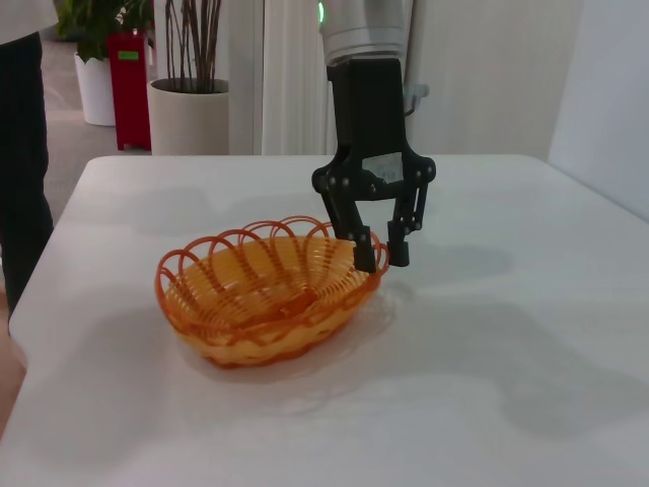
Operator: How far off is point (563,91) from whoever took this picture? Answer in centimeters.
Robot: Maybe 82.1 centimeters.
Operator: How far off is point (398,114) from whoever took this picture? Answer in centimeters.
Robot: Maybe 39.4 centimeters.
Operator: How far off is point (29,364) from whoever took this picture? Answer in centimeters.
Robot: Maybe 38.0 centimeters.
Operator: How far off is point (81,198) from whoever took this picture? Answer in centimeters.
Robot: Maybe 63.3 centimeters.
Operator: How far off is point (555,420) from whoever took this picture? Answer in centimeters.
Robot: Maybe 35.8 centimeters.
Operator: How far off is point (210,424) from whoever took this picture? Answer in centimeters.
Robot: Maybe 34.0 centimeters.
